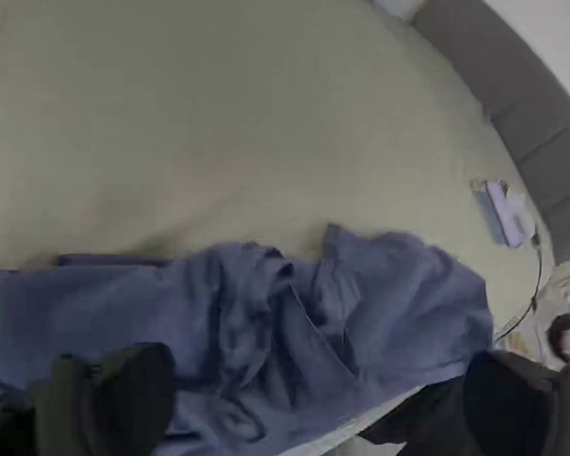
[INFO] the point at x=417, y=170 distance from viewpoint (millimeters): 416
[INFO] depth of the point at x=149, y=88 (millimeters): 244
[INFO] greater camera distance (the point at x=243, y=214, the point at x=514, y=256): point at x=514, y=256
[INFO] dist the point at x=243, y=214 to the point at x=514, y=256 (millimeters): 581
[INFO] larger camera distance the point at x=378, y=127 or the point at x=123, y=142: point at x=378, y=127
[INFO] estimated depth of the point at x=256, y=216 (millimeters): 245
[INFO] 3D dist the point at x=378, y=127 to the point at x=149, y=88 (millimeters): 318
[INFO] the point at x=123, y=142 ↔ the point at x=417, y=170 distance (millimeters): 396
